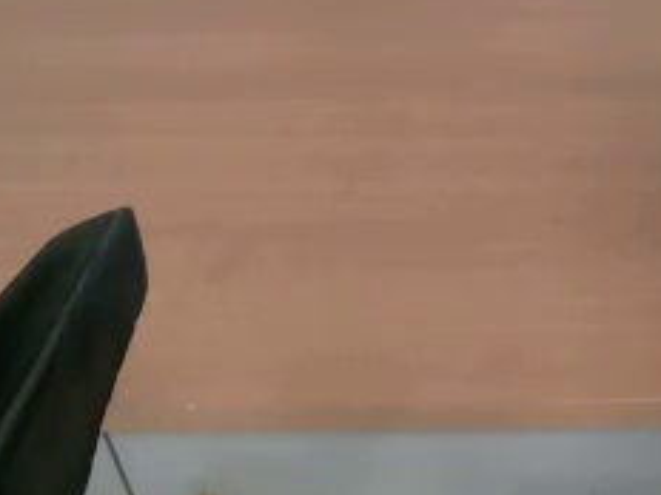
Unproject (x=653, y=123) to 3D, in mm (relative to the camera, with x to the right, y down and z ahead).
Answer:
(187, -72, 517)

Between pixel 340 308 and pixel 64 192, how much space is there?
18.0cm

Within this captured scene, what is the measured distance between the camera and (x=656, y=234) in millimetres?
449

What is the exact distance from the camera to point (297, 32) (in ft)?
2.043

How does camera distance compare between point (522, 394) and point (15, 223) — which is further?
point (15, 223)

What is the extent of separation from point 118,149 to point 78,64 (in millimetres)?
106

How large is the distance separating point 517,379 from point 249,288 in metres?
0.137

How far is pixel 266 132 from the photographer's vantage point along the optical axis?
21.28 inches

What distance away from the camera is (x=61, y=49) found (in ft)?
2.066

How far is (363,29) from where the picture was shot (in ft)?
2.033

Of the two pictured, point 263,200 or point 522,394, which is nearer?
point 522,394

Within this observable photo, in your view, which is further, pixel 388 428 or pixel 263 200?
pixel 263 200

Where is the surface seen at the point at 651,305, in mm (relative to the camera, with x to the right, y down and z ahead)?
(149, 27, 414)

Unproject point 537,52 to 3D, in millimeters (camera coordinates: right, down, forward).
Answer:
(133, -125, 583)

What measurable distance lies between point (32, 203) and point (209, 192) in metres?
0.094

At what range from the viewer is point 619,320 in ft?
1.341

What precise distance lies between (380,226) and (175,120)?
15.9cm

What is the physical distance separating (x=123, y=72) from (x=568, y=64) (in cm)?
28.2

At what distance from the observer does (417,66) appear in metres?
0.579

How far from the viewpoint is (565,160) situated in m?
0.497

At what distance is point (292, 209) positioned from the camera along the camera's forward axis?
48.7cm
